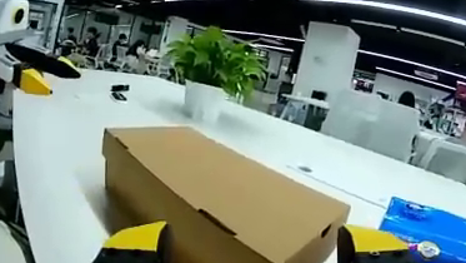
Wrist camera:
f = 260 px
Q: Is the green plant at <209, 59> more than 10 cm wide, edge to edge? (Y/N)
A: Y
